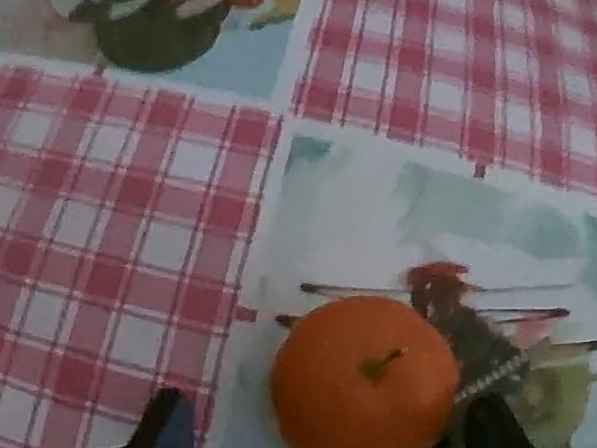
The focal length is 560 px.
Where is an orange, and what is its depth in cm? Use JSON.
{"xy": [362, 381], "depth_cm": 10.4}
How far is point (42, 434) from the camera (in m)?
0.12
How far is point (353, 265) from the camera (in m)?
0.15
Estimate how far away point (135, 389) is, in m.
0.12
